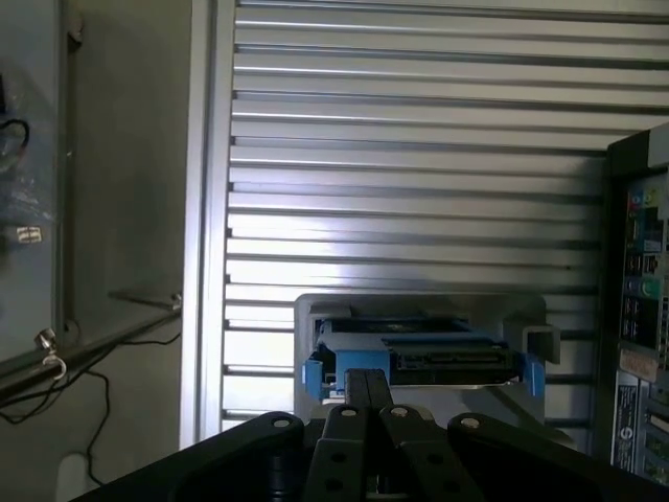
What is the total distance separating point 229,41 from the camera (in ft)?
1.166

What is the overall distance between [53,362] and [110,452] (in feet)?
3.194

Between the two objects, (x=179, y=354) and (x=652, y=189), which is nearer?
(x=652, y=189)

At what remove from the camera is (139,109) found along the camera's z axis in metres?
1.180

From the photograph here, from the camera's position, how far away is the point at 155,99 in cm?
117.9

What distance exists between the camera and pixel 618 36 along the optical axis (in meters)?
0.351

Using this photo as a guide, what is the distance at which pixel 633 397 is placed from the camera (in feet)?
1.112

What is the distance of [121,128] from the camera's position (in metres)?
1.181

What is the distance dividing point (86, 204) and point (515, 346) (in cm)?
124.1

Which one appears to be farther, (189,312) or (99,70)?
(99,70)

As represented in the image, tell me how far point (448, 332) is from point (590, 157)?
22.3cm

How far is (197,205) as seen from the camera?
1.167 ft

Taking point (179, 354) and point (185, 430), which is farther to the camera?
point (179, 354)

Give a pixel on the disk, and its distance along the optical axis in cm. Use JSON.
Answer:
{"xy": [419, 350], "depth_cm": 20.8}

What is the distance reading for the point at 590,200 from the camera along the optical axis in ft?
1.164

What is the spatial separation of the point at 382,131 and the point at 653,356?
273mm

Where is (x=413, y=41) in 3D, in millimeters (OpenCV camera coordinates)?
(69, -186, 354)

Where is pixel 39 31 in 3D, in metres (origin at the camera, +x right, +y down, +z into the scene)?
(-0.769, -0.584, 1.062)
